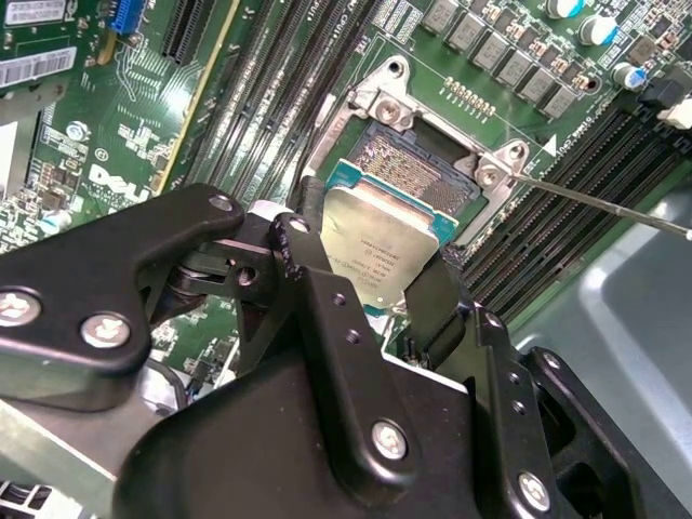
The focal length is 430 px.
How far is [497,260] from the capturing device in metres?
0.187

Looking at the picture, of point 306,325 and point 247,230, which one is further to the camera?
point 247,230

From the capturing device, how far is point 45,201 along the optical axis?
0.588 ft

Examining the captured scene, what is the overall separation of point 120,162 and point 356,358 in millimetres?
147

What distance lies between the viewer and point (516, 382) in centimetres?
9.5

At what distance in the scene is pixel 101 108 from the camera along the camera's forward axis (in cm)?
16.1

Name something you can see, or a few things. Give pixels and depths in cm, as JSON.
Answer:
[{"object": "cpu", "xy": [378, 243], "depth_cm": 14.6}, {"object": "thin locking lever", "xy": [606, 203], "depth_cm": 11.9}]

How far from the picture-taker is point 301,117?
0.159 metres

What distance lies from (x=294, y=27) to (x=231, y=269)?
90mm

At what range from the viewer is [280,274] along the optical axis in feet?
0.324

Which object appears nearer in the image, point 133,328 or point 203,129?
point 133,328

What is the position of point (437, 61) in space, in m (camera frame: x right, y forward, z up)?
(0.032, 0.147, 0.068)

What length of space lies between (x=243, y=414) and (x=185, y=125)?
3.94 inches

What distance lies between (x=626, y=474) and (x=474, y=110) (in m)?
0.121

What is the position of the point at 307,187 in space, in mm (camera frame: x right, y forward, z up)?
(-11, 131, 21)

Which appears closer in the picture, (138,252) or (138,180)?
(138,252)

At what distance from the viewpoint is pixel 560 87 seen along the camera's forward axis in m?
0.145

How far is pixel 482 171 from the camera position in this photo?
161 millimetres
